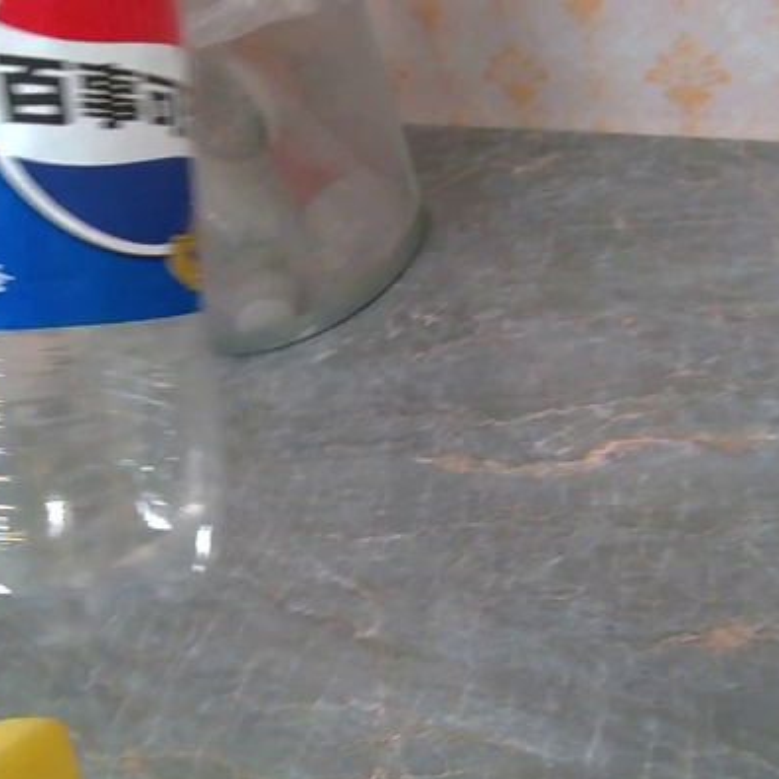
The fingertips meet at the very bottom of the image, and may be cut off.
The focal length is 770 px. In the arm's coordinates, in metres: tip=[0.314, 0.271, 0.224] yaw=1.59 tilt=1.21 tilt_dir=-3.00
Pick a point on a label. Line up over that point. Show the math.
Label: at (6, 158)
Spot straight below the gripper: below the image
Gap right in the image ≈ -0.059 m
Gap up in the image ≈ 0.085 m
Image right, in the arm's axes = (cos(yaw), sin(yaw)) = (cos(1.59), sin(1.59)) = (-0.019, 1.000)
Image up, in the arm's axes = (-sin(yaw), cos(yaw)) = (-1.000, -0.019)
Move = gap right × image right + gap up × image up = -0.059 × (-0.019, 1.000) + 0.085 × (-1.000, -0.019) = (-0.084, -0.061) m
Goal = tip + move = (0.314, 0.271) + (-0.084, -0.061) = (0.230, 0.210) m
Length of the move = √((-0.084)² + (-0.061)²) = 0.104 m
Already lined up (within 0.02 m)? 0.104 ≥ 0.02, so no
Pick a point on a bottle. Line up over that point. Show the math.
Bottle: at (10, 275)
Spot straight below the gripper: below the image
Gap right in the image ≈ -0.068 m
Gap up in the image ≈ 0.076 m
Image right, in the arm's axes = (cos(yaw), sin(yaw)) = (cos(1.59), sin(1.59)) = (-0.019, 1.000)
Image up, in the arm's axes = (-sin(yaw), cos(yaw)) = (-1.000, -0.019)
Move = gap right × image right + gap up × image up = -0.068 × (-0.019, 1.000) + 0.076 × (-1.000, -0.019) = (-0.075, -0.069) m
Goal = tip + move = (0.314, 0.271) + (-0.075, -0.069) = (0.239, 0.202) m
Length of the move = √((-0.075)² + (-0.069)²) = 0.102 m
Already lined up (within 0.02 m)? 0.102 ≥ 0.02, so no
